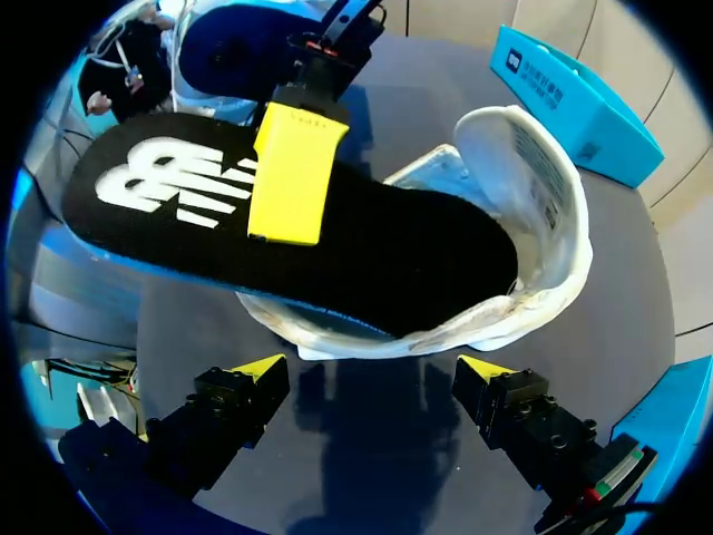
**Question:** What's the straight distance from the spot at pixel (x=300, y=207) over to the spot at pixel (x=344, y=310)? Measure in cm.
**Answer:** It's about 3.4 centimetres.

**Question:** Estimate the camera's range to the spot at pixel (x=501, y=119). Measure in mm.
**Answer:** I'd say 62 millimetres.

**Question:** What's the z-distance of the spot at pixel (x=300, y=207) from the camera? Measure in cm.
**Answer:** The camera is 6.2 centimetres from the spot at pixel (x=300, y=207).

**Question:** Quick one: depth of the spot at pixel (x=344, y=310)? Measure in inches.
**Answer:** 2.9 inches.

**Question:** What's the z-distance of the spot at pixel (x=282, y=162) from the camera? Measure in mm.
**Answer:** 56 millimetres from the camera.

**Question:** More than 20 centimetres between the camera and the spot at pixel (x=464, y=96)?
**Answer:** yep

